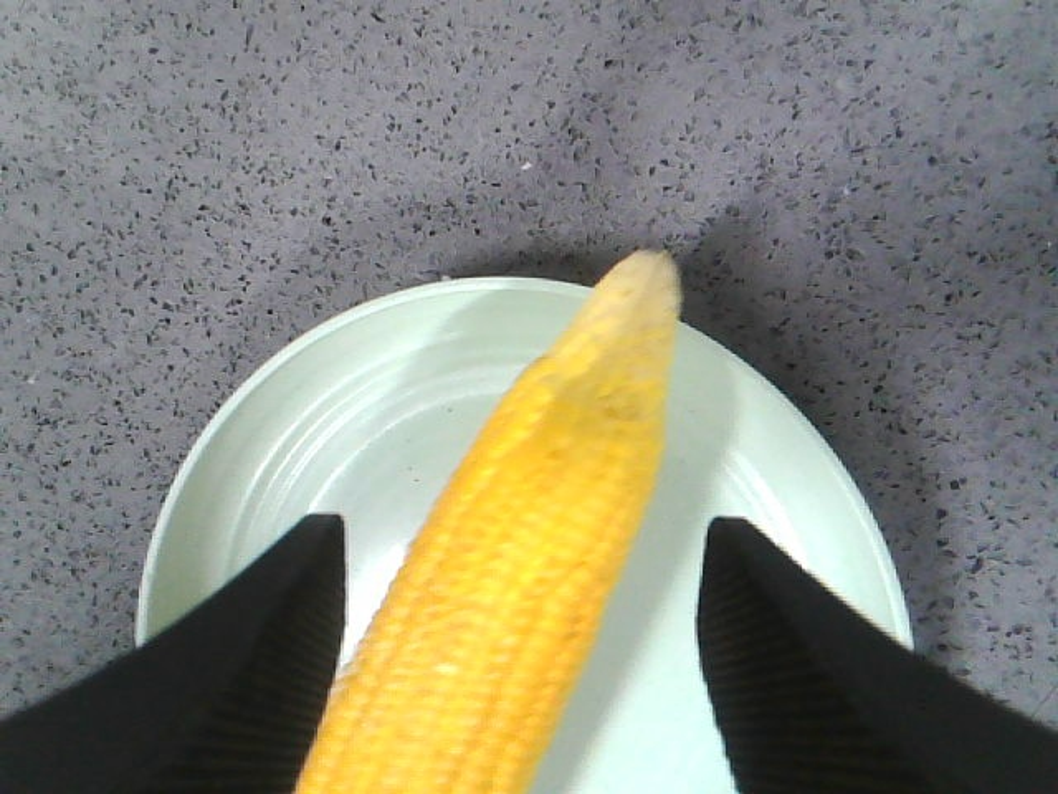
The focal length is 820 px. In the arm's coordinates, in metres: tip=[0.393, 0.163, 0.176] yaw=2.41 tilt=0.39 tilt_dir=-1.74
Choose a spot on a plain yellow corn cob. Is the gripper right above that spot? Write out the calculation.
Plain yellow corn cob: pixel (447, 703)
Where the gripper would land: (563, 526)
Gap right in the image ≈ -0.020 m
Gap up in the image ≈ -0.033 m
Image right, in the arm's axes = (cos(yaw), sin(yaw)) = (cos(2.41), sin(2.41)) = (-0.744, 0.668)
Image up, in the arm's axes = (-sin(yaw), cos(yaw)) = (-0.668, -0.744)
Move = gap right × image right + gap up × image up = -0.020 × (-0.744, 0.668) + (-0.033) × (-0.668, -0.744) = (0.037, 0.011) m
Goal = tip + move = (0.393, 0.163) + (0.037, 0.011) = (0.430, 0.174) m
Distance to move = √(0.037² + 0.011²) = 0.039 m
Lined up (within 0.02 m)? 0.039 ≥ 0.02, so no
